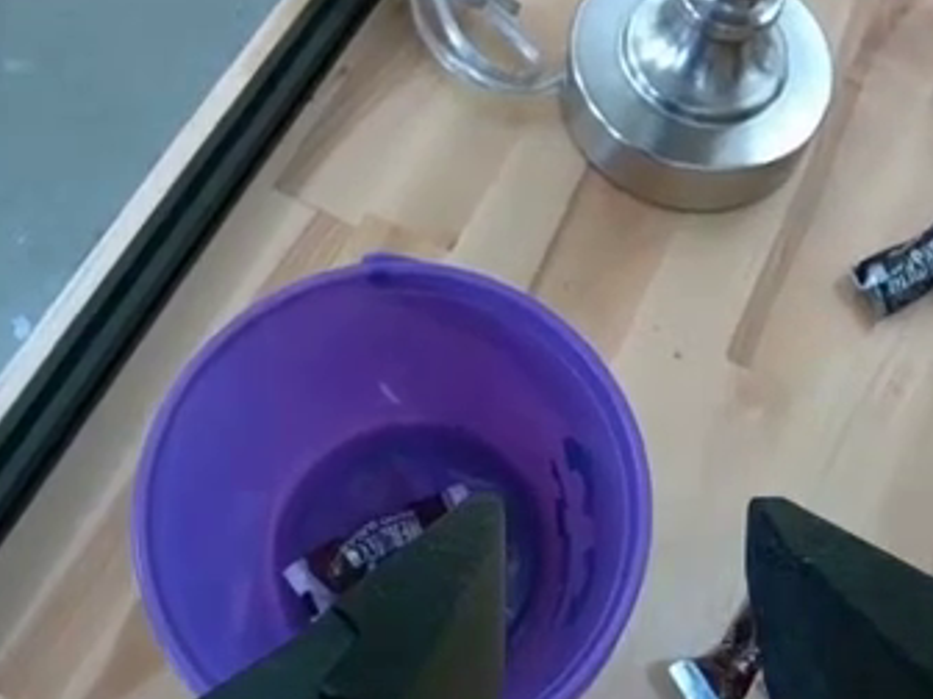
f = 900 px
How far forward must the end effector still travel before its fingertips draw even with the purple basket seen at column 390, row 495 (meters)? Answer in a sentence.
The axial distance from the jaws to the purple basket seen at column 390, row 495 is 0.236 m.
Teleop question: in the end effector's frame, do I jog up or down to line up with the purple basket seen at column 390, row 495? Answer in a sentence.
In the gripper's own frame, the vertical direction toward the purple basket seen at column 390, row 495 is down.
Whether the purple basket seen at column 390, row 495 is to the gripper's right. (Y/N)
N
